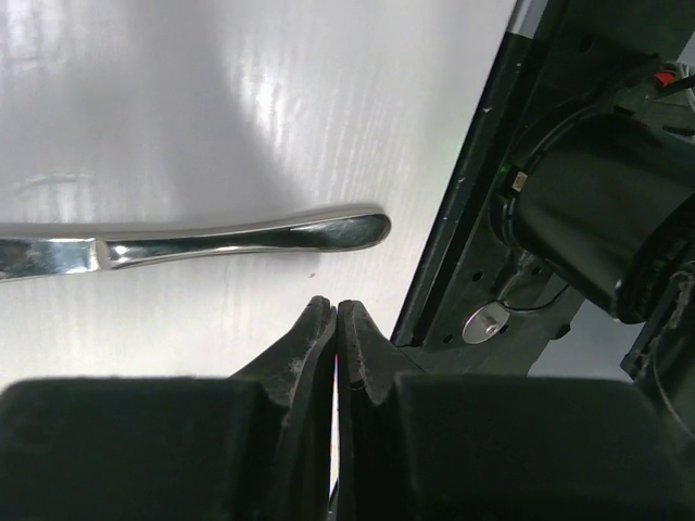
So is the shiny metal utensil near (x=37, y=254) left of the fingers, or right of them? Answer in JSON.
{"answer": "left"}

